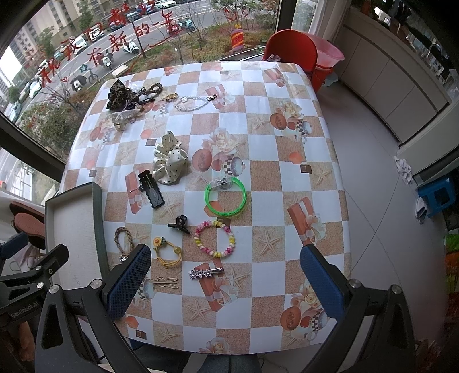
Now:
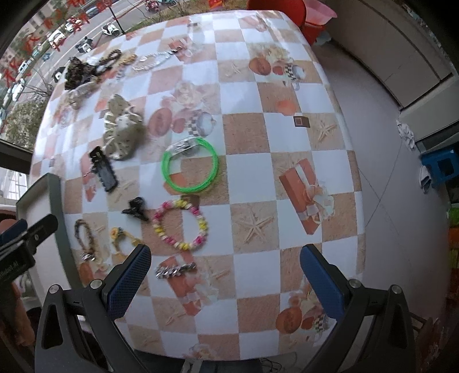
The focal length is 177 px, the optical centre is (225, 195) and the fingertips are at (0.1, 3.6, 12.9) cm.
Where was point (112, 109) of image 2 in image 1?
[164, 143]
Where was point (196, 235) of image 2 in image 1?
[226, 247]
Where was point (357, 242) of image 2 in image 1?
[344, 258]
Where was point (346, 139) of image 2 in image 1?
[338, 182]
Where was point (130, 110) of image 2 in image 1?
[179, 146]
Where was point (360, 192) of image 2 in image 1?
[347, 221]
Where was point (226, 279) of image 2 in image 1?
[245, 282]
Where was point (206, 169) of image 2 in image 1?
[236, 201]
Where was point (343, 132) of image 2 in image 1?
[336, 177]
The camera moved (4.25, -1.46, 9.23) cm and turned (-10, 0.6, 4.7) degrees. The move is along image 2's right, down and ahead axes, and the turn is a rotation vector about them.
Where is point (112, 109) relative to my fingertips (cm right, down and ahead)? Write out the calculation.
Same point in image 1: (164, 143)
Lens distortion: too large to triangulate
Depth by eye ~ 21.3 cm
Right of the camera ~ -17.8 cm
Down from the camera ~ -13.6 cm
From the fingertips = (right, down, depth) - fingertips = (-17.8, -13.6, 21.3) - (0.1, 3.6, 12.9) = (-17.9, -17.2, 8.4) cm
Would the fingertips close on that exact spot? no
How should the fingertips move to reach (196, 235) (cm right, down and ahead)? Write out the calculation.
Same point in image 1: (226, 247)
Lens distortion: small
With the camera's turn undone = (226, 247) rotated by (10, -0.6, -4.7) degrees = (227, 215)
Shift in x = 227 - 196 = 31 px
Pixels from centre = 227 - 225 = 2 px
Depth = (focal length * move right - pixels from centre * move ahead) / shift = (177 * 4.25 - 2 * 9.23) / 31 = (752.25 - 18.46) / 31 = 733.79 / 31 = 23.7 cm
Right of the camera = (x - centre x) * depth / focal length = (196 - 225) * 23.7 / 177 = -3.9 cm
Down from the camera = (y - centre y) * depth / focal length = (235 - 195) * 23.7 / 177 = 5.4 cm
From the fingertips = (right, down, depth) - fingertips = (-3.9, 5.4, 23.7) - (0.1, 3.6, 12.9) = (-4.0, 1.8, 10.8) cm
Would the fingertips close on that exact spot? no
